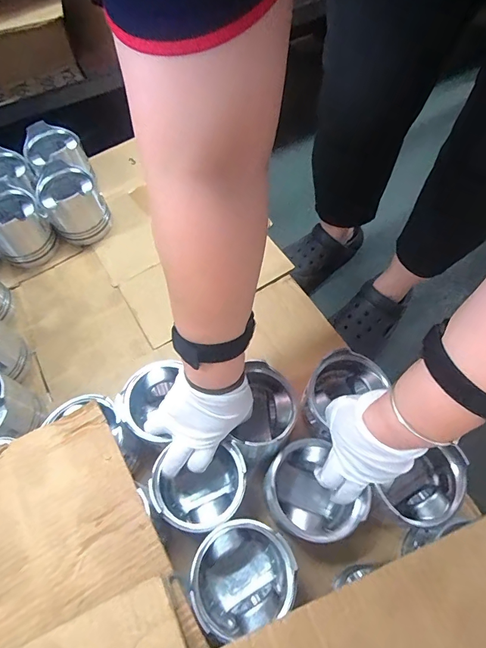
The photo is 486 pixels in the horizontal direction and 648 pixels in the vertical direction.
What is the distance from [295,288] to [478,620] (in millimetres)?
455

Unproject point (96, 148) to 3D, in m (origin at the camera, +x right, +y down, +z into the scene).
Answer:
(-0.335, -0.401, 0.849)

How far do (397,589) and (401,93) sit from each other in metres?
0.58

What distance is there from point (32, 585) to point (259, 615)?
0.727 ft

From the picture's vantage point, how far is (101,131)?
0.84 m

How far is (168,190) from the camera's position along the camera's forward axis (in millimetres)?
241

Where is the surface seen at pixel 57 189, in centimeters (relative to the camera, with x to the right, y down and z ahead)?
(-34.1, -24.8, 67.9)

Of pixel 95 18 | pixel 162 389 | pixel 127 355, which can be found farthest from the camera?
pixel 95 18

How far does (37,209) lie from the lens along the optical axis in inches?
25.57

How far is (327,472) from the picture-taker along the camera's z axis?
0.41 metres

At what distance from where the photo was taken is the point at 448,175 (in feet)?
1.86

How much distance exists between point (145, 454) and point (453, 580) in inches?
15.02

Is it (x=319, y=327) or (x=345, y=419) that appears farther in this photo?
(x=319, y=327)

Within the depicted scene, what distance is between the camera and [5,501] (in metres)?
0.40

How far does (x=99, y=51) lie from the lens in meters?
0.78

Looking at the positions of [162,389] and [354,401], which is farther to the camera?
[162,389]

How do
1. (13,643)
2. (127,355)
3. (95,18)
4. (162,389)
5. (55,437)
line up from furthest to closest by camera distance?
1. (95,18)
2. (127,355)
3. (162,389)
4. (55,437)
5. (13,643)

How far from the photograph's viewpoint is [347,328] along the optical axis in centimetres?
79.6

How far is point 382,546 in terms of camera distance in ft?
1.56

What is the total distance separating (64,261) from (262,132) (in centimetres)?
58.1

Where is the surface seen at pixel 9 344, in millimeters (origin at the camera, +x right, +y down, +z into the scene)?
(-383, 34, 608)

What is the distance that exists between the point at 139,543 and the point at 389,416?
0.27 metres

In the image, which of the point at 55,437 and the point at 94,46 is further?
the point at 94,46
